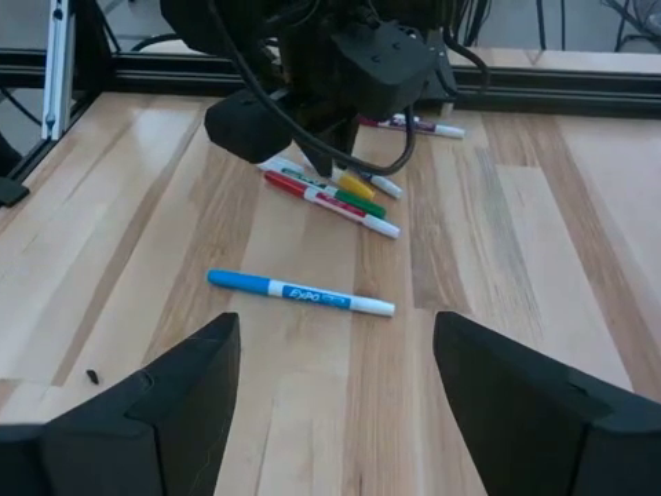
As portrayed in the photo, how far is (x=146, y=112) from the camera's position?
496mm

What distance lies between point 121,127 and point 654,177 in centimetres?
53.9

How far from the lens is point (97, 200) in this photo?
15.30 inches

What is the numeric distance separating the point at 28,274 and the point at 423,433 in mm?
306

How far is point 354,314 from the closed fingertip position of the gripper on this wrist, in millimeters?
210

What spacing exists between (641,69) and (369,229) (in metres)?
0.475

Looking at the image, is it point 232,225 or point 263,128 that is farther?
point 232,225

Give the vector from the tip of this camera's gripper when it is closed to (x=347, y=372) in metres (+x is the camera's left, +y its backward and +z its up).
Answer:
(-0.009, -0.175, -0.060)

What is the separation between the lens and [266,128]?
291 millimetres

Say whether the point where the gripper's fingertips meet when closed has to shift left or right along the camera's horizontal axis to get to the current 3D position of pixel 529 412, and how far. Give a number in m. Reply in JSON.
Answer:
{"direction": "right", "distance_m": 0.029}

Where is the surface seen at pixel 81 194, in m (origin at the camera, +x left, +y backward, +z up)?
(0.228, -0.392, 0.049)

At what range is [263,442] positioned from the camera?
0.824 ft

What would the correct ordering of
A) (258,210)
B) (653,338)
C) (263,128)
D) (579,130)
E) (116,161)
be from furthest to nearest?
(579,130) → (116,161) → (258,210) → (653,338) → (263,128)

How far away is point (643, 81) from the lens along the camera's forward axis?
54.0 cm

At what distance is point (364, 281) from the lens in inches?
13.32

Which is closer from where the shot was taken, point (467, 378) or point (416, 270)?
point (467, 378)

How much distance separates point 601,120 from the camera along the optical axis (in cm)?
51.4

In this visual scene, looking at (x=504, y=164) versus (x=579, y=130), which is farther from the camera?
(x=579, y=130)

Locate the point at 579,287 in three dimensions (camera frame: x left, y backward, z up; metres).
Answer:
(-0.183, -0.344, -0.029)

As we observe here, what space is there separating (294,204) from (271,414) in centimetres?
19.0

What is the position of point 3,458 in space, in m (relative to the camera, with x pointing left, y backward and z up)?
(0.026, -0.034, -0.017)

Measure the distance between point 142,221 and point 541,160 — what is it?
15.10 inches

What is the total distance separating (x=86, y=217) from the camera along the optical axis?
0.372 meters

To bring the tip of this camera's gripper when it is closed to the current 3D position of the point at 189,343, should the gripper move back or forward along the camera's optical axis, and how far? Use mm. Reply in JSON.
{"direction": "back", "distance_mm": 25}

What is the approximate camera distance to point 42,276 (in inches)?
12.81

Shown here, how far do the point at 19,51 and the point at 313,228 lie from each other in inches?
19.35

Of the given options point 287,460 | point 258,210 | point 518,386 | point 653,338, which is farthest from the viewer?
point 258,210
